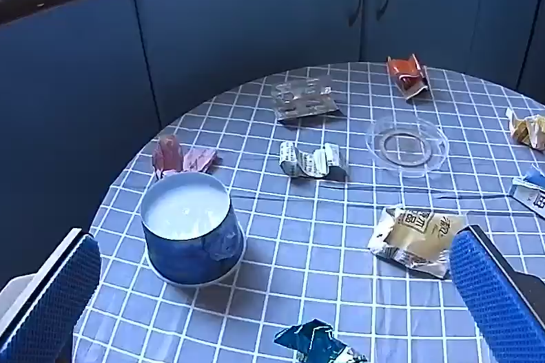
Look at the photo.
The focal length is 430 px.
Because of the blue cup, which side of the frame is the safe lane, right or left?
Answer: right
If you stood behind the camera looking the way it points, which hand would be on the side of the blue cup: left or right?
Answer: left
